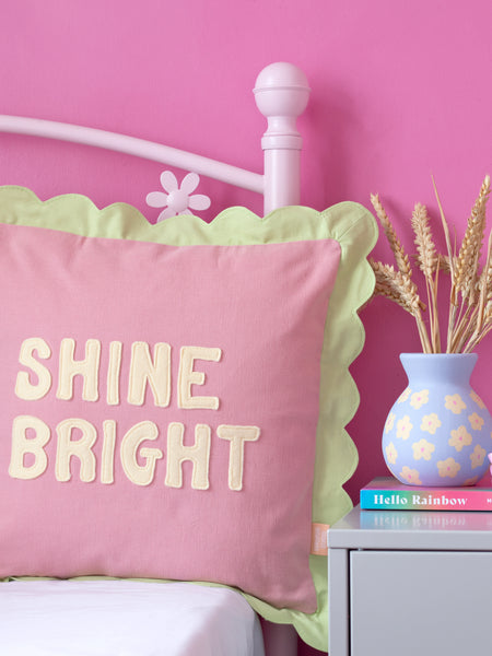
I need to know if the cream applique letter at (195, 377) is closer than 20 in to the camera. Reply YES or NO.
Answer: NO
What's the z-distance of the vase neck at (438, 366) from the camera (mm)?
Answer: Around 1339 mm.
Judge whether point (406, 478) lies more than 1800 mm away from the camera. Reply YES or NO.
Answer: NO
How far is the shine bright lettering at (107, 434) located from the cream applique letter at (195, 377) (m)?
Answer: I get 0.108 m.
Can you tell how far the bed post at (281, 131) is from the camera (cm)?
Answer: Roughly 146.8 cm.
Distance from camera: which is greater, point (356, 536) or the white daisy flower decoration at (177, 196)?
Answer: The white daisy flower decoration at (177, 196) is further.
